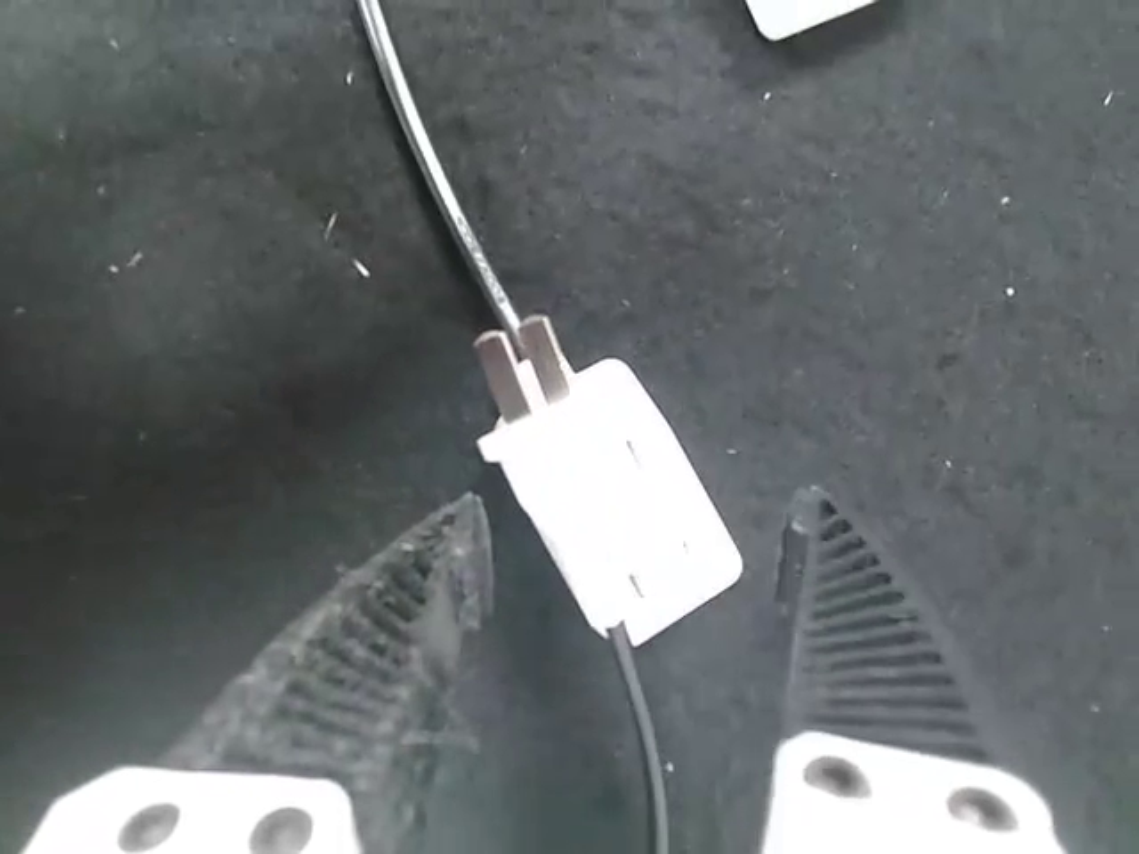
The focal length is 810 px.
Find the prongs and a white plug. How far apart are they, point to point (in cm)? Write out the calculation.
Prongs: at (547, 360), depth ≈ 14.5 cm
White plug: at (616, 500), depth ≈ 14.8 cm
Difference in the image plane ≈ 2.9 cm
Depth difference = 14.8 - 14.5 = 0.3 cm
Distance = sqrt(difference in the image plane^2 + depth difference^2) = sqrt(2.9^2 + 0.3^2) = 2.9 cm
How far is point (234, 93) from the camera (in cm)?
15.4
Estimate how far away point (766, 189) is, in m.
0.180
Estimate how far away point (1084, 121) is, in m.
0.205
